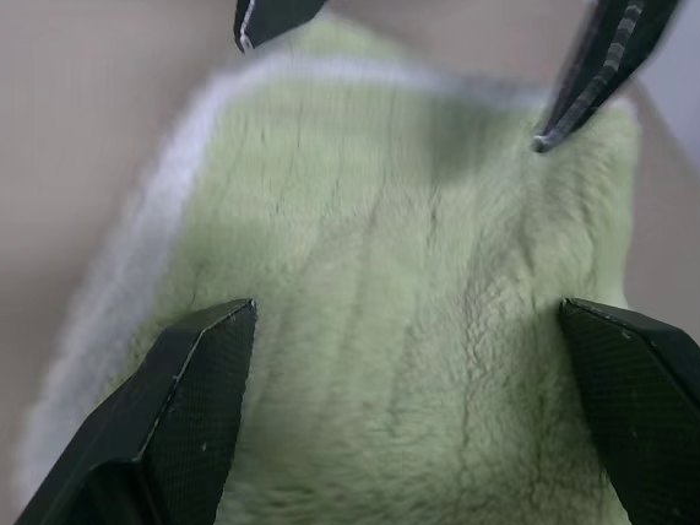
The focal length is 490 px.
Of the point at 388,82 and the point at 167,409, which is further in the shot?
the point at 388,82

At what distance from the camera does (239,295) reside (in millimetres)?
98

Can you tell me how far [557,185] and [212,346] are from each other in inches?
3.31

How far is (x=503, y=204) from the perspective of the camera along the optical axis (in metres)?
0.113

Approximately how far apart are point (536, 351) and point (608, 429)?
0.021 m

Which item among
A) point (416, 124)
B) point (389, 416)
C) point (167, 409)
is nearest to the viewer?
point (167, 409)

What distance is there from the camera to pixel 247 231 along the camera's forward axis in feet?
0.351

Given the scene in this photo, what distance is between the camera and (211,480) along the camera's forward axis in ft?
0.232

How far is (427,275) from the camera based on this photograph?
4.13 inches

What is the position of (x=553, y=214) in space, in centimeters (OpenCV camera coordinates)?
(4.6, -1.1, 10.9)

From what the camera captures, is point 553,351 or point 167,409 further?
point 553,351

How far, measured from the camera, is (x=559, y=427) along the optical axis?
0.085 m

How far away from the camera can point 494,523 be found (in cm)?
7.9

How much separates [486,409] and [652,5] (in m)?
0.081

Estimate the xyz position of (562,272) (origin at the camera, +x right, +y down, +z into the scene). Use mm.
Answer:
(46, 2, 103)

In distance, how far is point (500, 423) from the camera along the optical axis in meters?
0.088

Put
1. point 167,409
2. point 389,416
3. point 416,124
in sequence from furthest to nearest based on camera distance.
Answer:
point 416,124 > point 389,416 > point 167,409

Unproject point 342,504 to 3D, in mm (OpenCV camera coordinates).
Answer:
(-1, 40, 78)

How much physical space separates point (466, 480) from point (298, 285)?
4.9 centimetres

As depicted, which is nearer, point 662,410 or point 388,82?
point 662,410

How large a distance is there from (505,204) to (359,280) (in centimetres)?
4.0

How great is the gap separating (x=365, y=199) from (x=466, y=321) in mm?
38

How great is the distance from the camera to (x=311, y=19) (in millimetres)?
112
